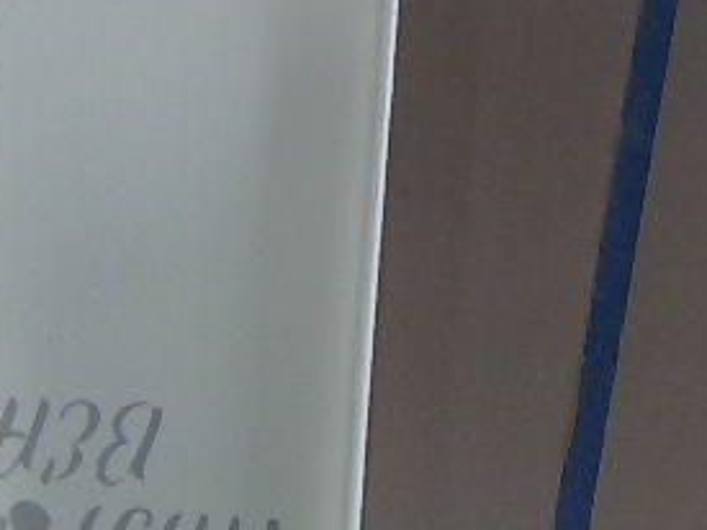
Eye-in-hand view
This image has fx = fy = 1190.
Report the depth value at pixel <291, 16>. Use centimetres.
33.5 cm
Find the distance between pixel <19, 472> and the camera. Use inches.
13.8 in
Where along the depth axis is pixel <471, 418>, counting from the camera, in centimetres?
33.9 cm
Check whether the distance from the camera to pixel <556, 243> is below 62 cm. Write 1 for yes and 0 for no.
1
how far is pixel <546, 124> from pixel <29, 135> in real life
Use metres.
0.146 m
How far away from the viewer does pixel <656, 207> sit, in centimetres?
33.0 cm
